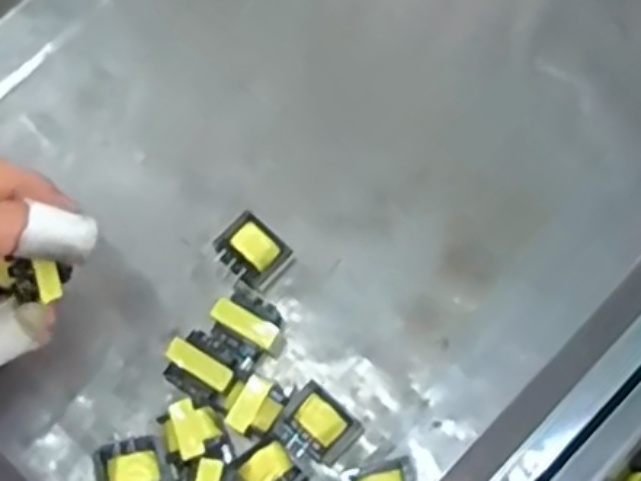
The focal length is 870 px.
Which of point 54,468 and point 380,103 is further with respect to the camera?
point 380,103

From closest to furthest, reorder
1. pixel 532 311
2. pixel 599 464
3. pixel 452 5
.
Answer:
pixel 599 464
pixel 532 311
pixel 452 5

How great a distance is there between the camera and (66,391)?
0.31m

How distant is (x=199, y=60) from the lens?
0.34 metres

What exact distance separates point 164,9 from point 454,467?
0.21 meters

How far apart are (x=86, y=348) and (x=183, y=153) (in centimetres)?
8.1

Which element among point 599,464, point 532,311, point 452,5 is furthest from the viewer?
point 452,5

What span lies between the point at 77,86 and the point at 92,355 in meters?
0.10

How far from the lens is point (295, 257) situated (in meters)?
0.32

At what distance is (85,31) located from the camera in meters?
0.34

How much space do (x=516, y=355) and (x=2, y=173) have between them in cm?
18.3

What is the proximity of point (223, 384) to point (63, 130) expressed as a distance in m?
0.12

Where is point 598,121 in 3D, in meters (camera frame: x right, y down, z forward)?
(0.109, -0.047, 0.335)

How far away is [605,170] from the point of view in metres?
0.33

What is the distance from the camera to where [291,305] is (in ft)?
1.05

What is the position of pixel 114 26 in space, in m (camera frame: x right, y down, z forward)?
(-0.081, -0.084, 0.345)

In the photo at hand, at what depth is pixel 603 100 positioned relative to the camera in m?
0.34

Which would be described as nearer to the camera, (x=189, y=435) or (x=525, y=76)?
(x=189, y=435)

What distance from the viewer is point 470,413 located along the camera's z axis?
30.7 cm

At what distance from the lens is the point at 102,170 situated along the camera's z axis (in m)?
0.33

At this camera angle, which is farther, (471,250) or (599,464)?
(471,250)

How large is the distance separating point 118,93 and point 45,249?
0.11m

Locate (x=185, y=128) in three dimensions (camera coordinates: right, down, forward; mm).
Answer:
(-52, -43, 338)
